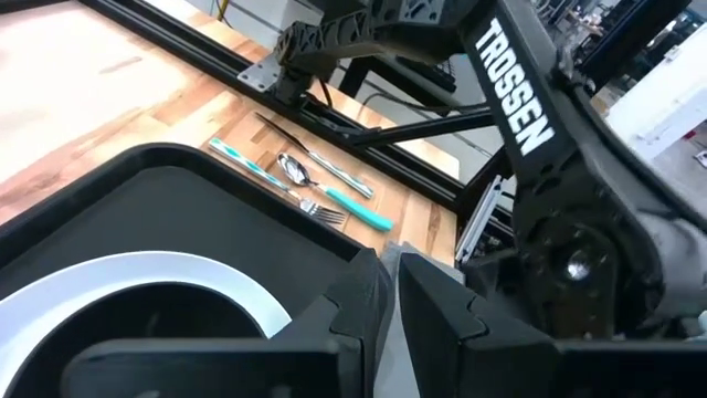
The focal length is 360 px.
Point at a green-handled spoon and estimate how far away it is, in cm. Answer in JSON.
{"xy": [298, 175], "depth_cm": 52.5}
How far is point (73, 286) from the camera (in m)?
0.296
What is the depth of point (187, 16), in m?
0.665
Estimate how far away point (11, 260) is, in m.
0.304
